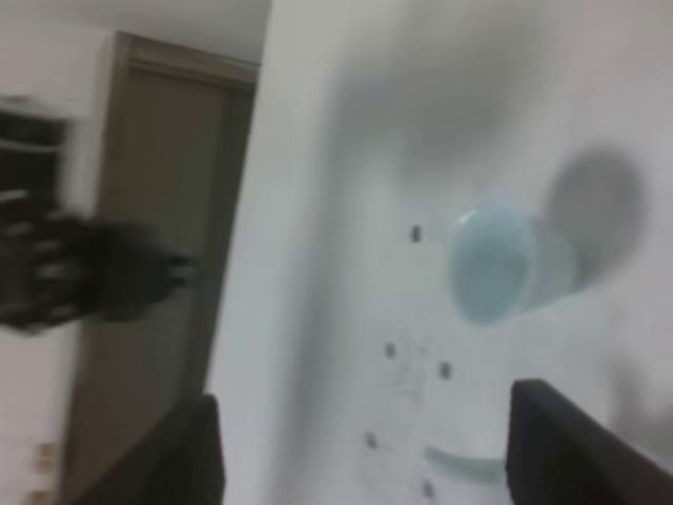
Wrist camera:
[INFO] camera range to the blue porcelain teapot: not visible
[INFO] Distance (point <8, 405>, the cup at <494, 262>): 128.0 centimetres
[INFO] farther object (point <552, 367> | point <369, 237>): point <369, 237>
